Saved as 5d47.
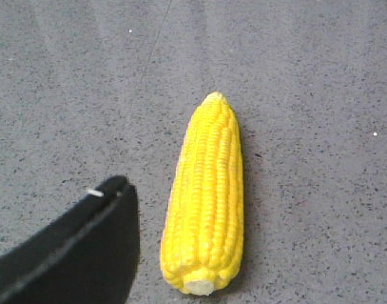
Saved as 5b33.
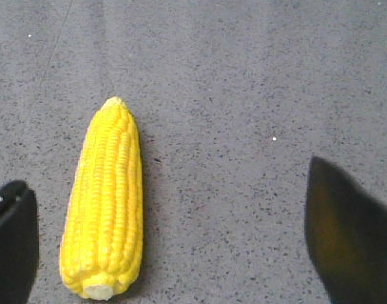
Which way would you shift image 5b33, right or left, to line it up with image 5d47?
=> right
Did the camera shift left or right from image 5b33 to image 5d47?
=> left
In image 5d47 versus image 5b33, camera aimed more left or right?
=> left
